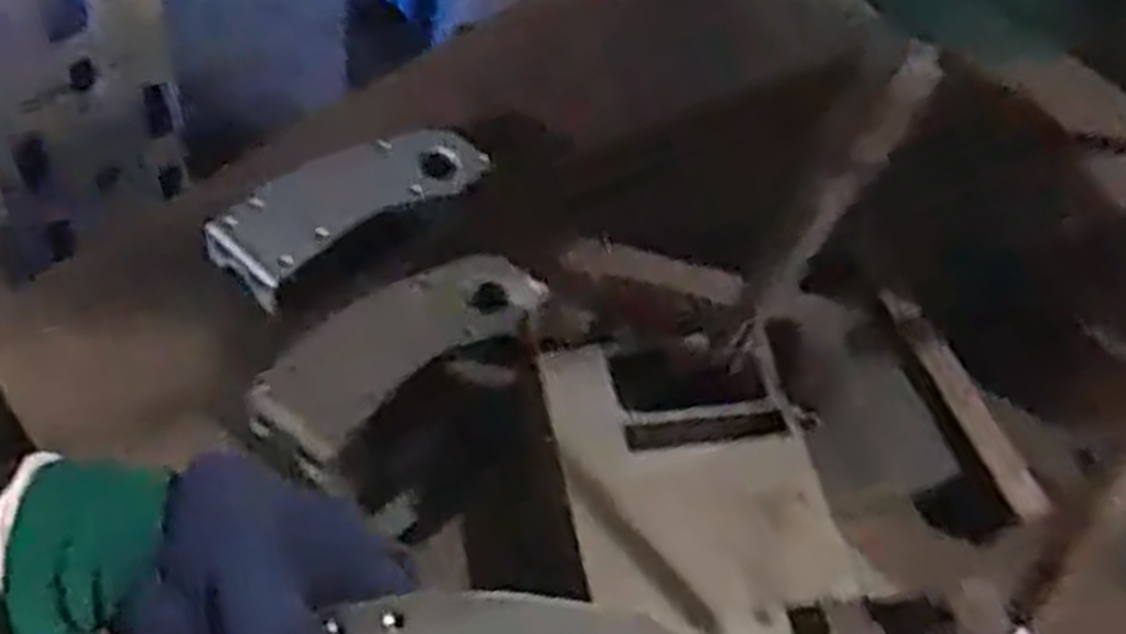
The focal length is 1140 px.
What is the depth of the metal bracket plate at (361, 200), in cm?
72.5
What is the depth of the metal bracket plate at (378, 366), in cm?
65.5
